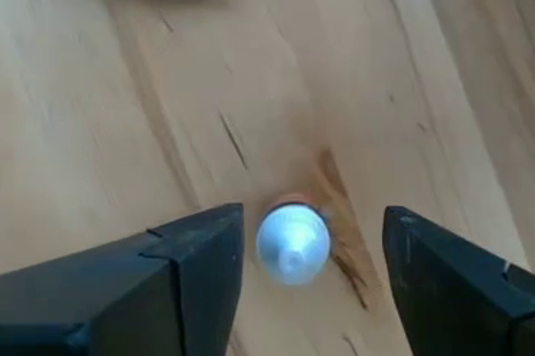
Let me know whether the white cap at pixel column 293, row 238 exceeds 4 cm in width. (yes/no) no
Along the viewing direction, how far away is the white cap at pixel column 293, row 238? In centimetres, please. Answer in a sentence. I'd say 11.7 cm.
